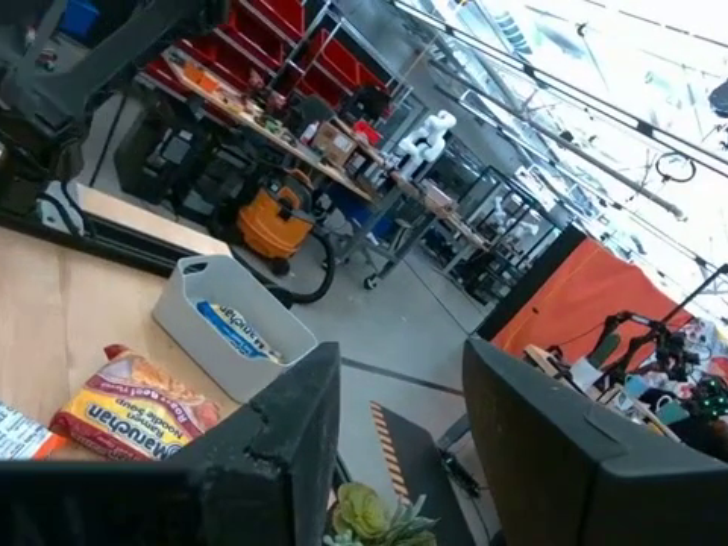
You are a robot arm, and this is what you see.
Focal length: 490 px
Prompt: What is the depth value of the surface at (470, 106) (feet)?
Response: 16.8 ft

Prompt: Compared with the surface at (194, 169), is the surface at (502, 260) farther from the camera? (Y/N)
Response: Y

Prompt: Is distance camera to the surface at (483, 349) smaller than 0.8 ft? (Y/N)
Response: Y

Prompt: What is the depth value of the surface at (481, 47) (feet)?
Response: 16.1 ft

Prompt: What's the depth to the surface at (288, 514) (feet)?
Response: 0.2 ft

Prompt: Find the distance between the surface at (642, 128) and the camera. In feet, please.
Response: 14.2 ft

